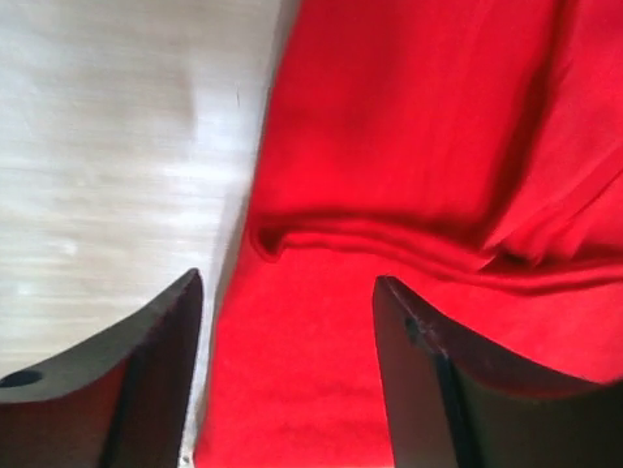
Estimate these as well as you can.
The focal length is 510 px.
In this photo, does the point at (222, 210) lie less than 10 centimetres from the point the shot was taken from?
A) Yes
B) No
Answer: B
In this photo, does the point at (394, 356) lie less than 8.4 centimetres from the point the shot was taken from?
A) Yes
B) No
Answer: B
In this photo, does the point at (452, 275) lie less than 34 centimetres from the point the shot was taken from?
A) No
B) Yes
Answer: B
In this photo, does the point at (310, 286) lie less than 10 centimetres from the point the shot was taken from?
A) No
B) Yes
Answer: A
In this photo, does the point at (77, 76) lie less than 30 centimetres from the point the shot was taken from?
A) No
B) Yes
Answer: B
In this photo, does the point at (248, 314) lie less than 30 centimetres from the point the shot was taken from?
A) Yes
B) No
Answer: A
